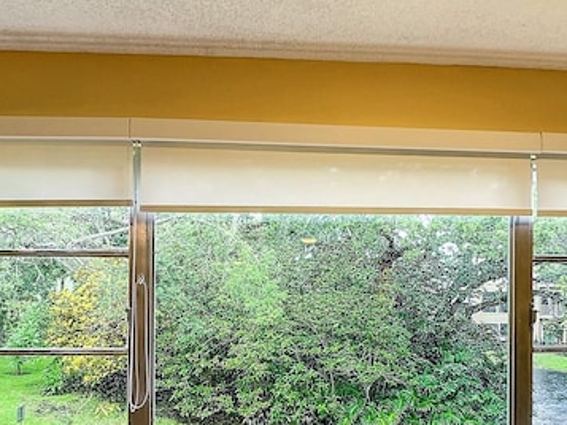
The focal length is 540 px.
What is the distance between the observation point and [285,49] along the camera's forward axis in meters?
2.59

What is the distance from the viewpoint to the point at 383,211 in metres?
2.50

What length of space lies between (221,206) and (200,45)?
2.41ft

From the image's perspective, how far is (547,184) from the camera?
101 inches

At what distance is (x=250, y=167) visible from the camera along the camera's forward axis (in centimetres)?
253

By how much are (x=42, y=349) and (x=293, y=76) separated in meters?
1.74

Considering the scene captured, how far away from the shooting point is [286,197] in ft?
8.21

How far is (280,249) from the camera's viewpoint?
2.64m

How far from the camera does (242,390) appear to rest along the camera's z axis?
2576 mm

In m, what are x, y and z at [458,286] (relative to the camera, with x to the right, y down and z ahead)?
(0.88, 0.37, 2.66)

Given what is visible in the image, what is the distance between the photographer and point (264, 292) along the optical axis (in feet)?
8.57

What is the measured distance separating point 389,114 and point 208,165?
881 mm

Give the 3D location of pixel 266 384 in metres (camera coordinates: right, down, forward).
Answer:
(-0.08, 0.85, 2.58)

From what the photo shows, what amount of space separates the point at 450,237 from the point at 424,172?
0.37 m

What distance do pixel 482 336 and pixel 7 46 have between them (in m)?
2.61

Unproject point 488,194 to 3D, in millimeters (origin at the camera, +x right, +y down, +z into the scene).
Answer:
(981, -84, 2557)

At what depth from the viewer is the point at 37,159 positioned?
252cm

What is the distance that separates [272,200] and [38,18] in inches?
47.5
